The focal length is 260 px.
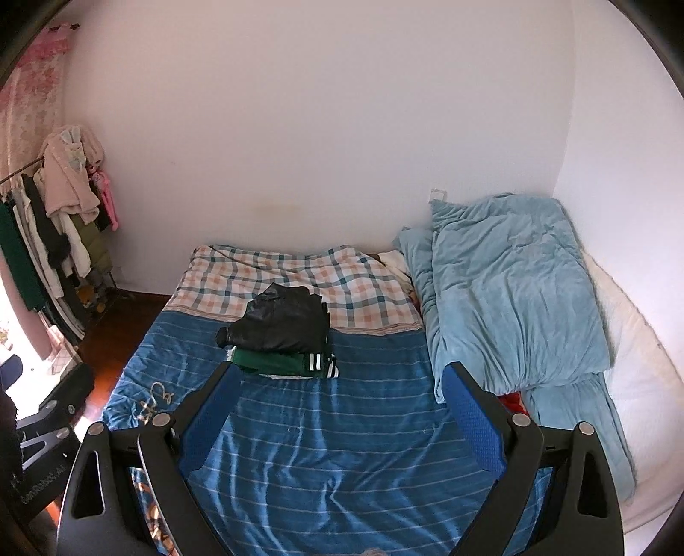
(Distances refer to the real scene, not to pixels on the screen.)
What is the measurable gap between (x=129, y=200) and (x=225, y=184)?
0.915m

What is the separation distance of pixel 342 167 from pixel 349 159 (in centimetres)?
7.1

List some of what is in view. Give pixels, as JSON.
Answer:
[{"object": "black garment", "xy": [280, 325]}, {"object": "light blue duvet", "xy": [509, 295]}]

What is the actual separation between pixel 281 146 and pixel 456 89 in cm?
109.3

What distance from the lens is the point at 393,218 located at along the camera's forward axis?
170.0cm

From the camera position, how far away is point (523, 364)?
981 mm

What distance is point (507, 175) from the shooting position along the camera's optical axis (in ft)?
4.663

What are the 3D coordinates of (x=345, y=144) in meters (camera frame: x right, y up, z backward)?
(0.012, 0.854, -1.346)

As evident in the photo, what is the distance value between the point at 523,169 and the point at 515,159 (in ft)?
0.358

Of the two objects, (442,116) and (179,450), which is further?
(442,116)

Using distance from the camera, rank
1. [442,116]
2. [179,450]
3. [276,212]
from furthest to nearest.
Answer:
1. [276,212]
2. [442,116]
3. [179,450]

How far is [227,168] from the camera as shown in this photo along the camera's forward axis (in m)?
1.415

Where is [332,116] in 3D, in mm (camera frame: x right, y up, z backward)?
(-60, 980, -1228)

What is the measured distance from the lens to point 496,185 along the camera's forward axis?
1.483 m

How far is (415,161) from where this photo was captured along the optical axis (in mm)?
1416

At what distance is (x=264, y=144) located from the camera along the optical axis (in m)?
1.328

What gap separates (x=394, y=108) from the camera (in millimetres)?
1188

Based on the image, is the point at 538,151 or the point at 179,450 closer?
the point at 179,450
